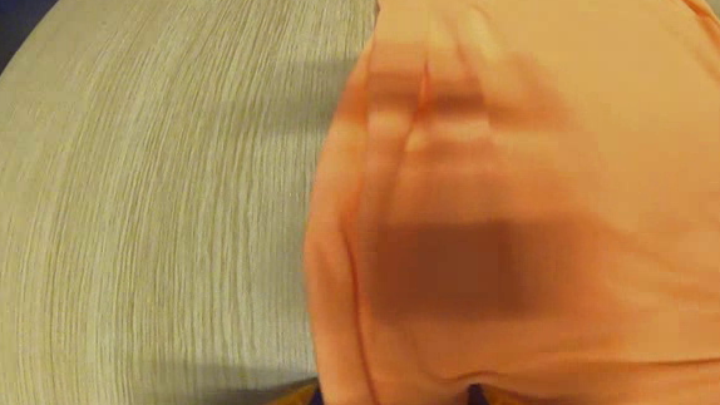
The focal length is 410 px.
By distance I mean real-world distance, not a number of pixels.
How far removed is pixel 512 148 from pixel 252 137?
12.3cm

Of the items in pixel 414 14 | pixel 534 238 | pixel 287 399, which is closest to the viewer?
pixel 287 399

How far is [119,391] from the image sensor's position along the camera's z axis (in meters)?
0.14

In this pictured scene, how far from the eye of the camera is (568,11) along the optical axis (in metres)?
0.21

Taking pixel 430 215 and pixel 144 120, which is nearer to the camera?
pixel 430 215

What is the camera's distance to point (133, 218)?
17.9 centimetres

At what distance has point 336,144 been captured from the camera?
179mm

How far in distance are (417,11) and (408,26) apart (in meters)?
0.02

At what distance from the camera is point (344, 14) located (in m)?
0.23

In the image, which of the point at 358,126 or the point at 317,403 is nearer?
the point at 317,403

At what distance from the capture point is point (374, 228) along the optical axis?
6.23 inches

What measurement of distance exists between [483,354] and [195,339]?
11.8cm

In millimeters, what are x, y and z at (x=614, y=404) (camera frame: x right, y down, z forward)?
(100, 91, 117)

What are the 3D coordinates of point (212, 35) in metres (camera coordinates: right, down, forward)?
(-0.100, -0.126, 0.233)

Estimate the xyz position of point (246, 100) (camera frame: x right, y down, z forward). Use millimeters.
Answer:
(-61, -62, 203)

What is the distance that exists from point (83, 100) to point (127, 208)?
0.401 ft

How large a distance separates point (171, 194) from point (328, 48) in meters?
0.12

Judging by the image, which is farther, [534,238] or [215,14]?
[215,14]

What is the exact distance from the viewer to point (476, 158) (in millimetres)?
167

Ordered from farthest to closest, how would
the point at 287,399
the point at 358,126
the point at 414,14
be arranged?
the point at 414,14
the point at 358,126
the point at 287,399

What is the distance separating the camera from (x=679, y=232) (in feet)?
0.46

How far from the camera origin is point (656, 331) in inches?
4.92

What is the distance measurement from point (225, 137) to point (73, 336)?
14.2 cm
